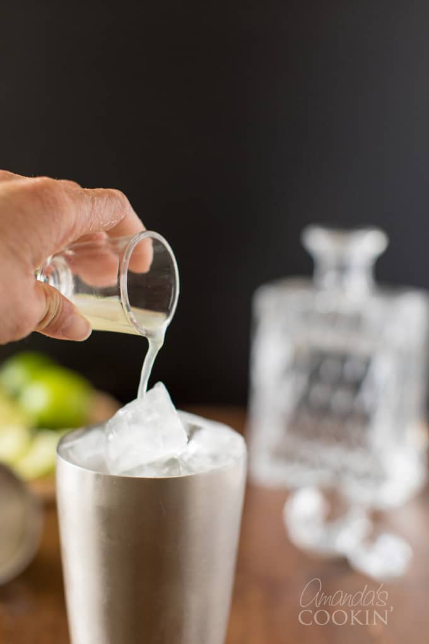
> Longest side of the pale liquid in glass at pixel (120,322) — how long?
Approximately 4.2 cm.
> How much is the width of the glass shot glass at pixel (118,281)?
Maybe 4.2 cm.
> Any idea how wide the ice cube at pixel (144,433) is?
It's about 3.5 cm across.
> How wide does the hand have to open to take the lime wedge at pixel (38,456)?
Probably around 2.4 cm.
> Estimate the green lime at pixel (57,398)'s real width, not how big it looks in the image.
5.1 cm or so.
> What is the real-world size of the pile of ice in shaker at pixel (156,441) at its longest?
Approximately 7.6 cm.
> Estimate the distance that separates the glass shot glass at pixel (118,281) and the lime wedge at pixel (38,456).
I'd say 42.3 cm.
